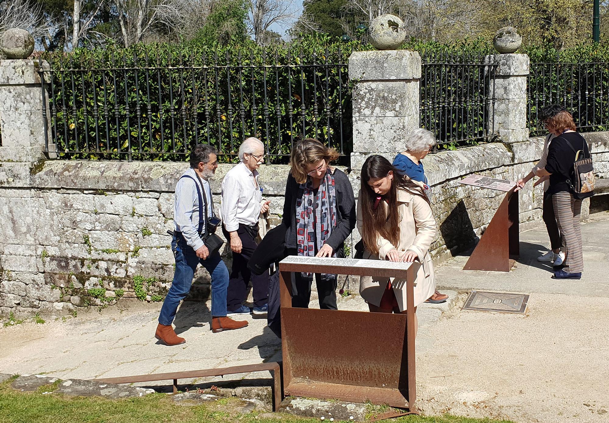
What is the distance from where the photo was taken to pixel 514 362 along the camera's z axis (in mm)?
4434

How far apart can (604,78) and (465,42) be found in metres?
2.65

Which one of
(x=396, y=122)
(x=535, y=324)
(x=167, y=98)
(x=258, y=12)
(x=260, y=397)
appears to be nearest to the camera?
(x=260, y=397)

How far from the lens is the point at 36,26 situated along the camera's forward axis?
32312mm

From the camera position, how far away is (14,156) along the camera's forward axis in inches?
308

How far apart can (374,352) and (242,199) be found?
2.37 metres

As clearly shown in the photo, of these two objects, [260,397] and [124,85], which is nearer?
[260,397]

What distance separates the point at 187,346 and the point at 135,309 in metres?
2.04

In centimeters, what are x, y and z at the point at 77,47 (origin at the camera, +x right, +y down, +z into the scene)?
(-288, -207, 819)

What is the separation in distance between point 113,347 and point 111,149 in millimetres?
2693

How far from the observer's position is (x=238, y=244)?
5.79 meters

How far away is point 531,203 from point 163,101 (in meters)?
5.07

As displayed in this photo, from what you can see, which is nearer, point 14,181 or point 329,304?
point 329,304

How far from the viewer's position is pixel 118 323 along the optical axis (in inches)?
283

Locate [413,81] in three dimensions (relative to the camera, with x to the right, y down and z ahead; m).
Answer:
(1.09, -1.30, 6.44)

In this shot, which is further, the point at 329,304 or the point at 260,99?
the point at 260,99

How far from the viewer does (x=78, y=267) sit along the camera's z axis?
770 cm

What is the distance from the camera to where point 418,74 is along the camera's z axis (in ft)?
21.2

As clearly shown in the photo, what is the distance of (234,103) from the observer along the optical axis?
7.27 m

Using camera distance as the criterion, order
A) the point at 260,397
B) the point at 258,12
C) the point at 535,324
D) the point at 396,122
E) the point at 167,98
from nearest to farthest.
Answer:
the point at 260,397
the point at 535,324
the point at 396,122
the point at 167,98
the point at 258,12

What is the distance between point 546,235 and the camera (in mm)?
8383

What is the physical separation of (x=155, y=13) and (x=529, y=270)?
3101cm

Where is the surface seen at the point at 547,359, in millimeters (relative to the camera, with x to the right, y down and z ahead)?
(1690, 1027, 4480)
